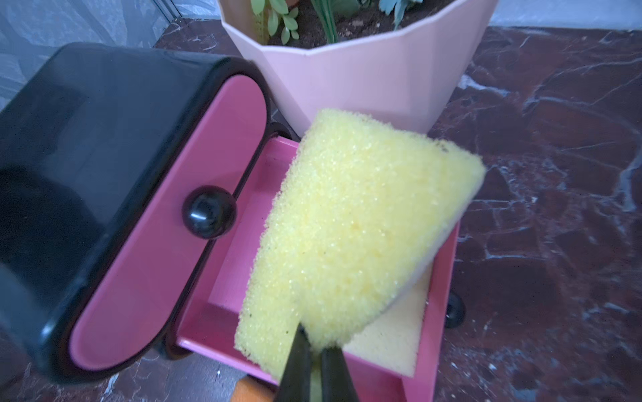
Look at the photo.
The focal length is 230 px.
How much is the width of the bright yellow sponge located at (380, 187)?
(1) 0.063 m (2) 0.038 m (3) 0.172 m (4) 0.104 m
(1) 0.063 m
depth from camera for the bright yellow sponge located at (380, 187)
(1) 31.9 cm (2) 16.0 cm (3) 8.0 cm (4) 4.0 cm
(3) 8.0 cm
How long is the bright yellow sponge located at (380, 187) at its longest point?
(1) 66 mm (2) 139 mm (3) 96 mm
(3) 96 mm
